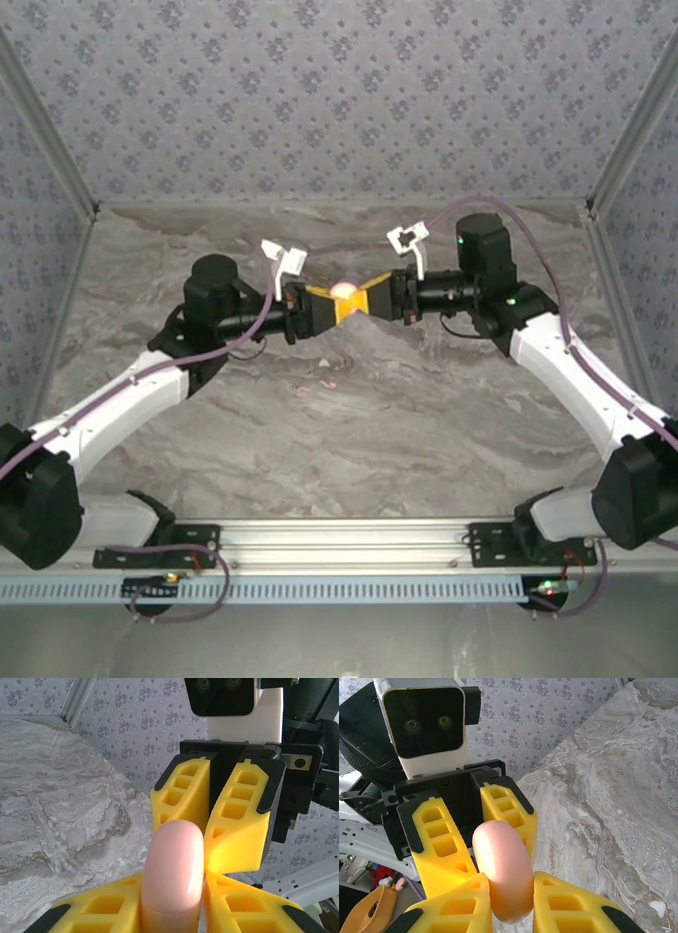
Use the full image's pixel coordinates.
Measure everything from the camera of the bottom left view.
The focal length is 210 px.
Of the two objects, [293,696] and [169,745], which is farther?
[169,745]

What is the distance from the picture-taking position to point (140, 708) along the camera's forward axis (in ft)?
2.194

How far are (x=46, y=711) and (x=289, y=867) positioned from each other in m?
0.954

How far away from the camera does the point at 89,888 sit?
364 mm

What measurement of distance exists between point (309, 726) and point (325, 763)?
0.036 m

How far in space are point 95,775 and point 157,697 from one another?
0.309m

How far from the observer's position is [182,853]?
0.230 feet

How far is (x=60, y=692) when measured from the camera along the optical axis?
2.137 feet

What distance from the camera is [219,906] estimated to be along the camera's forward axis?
6.0 cm

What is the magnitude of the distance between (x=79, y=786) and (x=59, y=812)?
0.109m

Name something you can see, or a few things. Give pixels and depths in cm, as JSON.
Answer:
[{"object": "case", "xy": [174, 875], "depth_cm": 6.4}]

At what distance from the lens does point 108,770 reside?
651 millimetres

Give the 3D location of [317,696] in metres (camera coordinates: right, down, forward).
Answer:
(0.126, -0.092, 0.174)

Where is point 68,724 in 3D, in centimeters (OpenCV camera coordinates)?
(-36.2, -29.2, 74.4)

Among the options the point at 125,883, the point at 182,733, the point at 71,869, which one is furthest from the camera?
the point at 182,733

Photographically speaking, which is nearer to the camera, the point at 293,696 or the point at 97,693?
the point at 293,696

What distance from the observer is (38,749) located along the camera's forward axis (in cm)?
51.4

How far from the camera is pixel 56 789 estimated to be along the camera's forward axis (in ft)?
1.524
